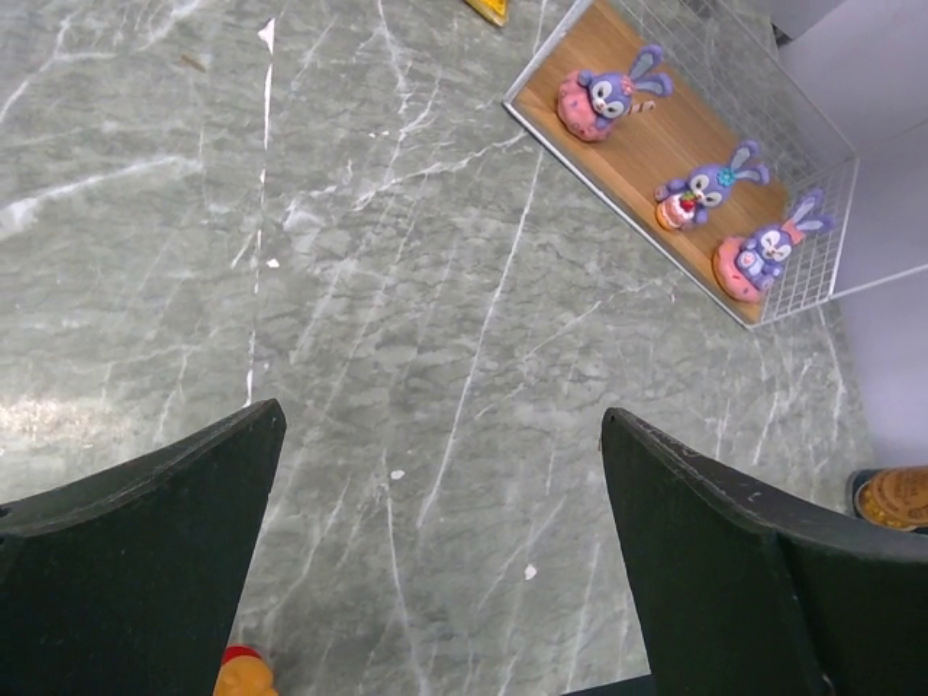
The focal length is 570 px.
Query: How much farther forward along the tool axis is the purple bunny near [688, 202] than the fingertips? Tell me briefly.
Result: Something like 31.0cm.
Query: How distant is the orange toy near [247, 674] from the gripper fingertips? Tell me briefly.
Result: Close to 16.7cm.
Query: Can you confirm the cake bunny near [595, 100] lies to the right of the end effector? Yes or no?
Result: Yes.
Query: From where this photo was taken, how far away is the cake bunny near [595, 100]? Tell me briefly.
Result: About 42.7cm.
Query: What side-to-side motion aligns the claw with the purple bunny near [688, 202]? Tell me briefly.
Result: About 18.7cm to the right, I think.
